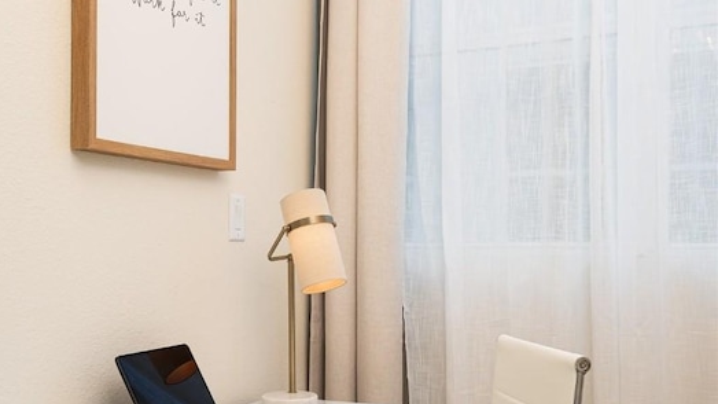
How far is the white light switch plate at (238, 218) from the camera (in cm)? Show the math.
Edges: (236, 194), (236, 242)
Actual size ≈ 12.5 cm
Apparent size = 242 - 194 = 48 px
Focal length ≈ 860 px
Depth = focal length * actual size / apparent size = 860 * 12.5 / 48 = 224.0 cm
